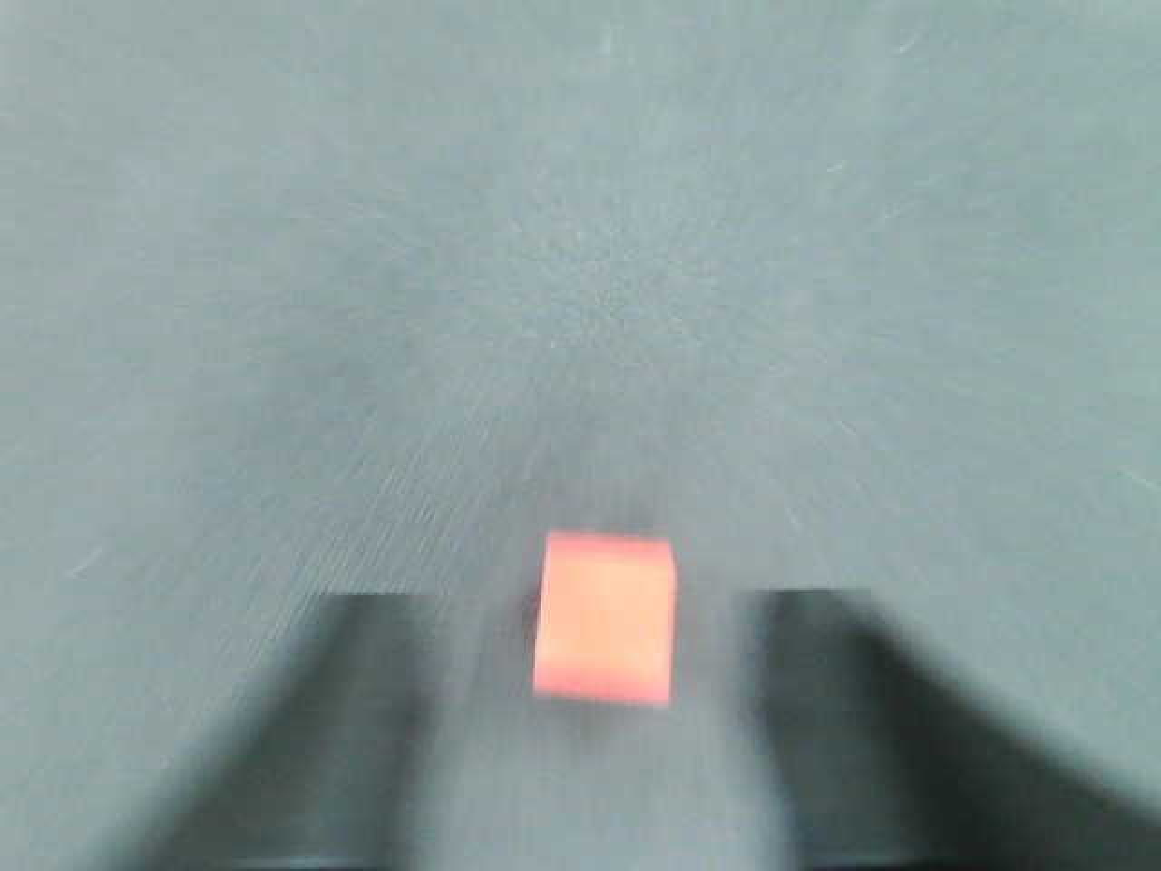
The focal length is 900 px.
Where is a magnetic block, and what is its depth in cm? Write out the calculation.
Pixel: (610, 585)
Edges: (540, 613), (672, 623)
Apparent size = sqrt((672 - 540)^2 + (623 - 613)^2) = 132 px
Real size ≈ 3.6 cm
Depth = focal length * real size / apparent size = 900 * 3.6 / 132 = 24.5 cm
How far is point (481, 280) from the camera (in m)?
0.316
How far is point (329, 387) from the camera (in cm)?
30.1
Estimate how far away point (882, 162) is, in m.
0.333
